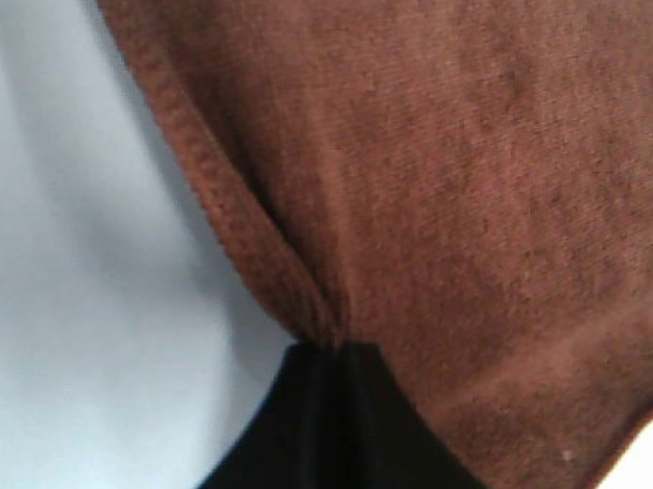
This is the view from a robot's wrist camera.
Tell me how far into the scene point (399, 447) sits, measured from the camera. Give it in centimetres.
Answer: 8.6 cm
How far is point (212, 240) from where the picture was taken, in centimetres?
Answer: 13.9 cm
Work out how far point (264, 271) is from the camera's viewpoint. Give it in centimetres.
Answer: 13.2 cm
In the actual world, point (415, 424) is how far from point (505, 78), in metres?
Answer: 0.097 m
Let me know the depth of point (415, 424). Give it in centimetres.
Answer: 9.1 cm
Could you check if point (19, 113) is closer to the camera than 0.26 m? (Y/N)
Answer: Y
